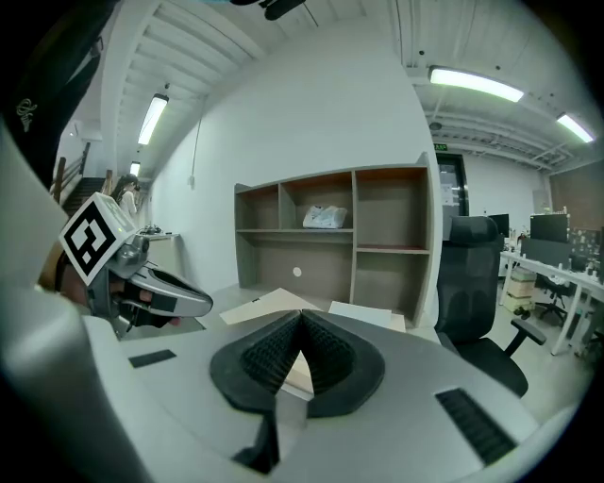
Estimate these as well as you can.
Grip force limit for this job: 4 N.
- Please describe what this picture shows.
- A wide-angle view from a gripper shows a grey shelf unit with a plastic-looking packet on it, flat papers or boards below, another hand-held device with a black-and-white marker cube on the left, and a black office chair and desks on the right.
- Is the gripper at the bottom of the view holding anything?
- No object is clearly held in the gripper.
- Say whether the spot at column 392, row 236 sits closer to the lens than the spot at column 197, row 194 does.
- Yep
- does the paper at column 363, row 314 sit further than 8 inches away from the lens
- Yep
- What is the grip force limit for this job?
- The grip force limit is 4 N.
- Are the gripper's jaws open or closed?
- The black jaws look nearly closed, with their tips together or almost together.
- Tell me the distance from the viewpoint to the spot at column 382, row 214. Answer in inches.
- About 20.9 inches
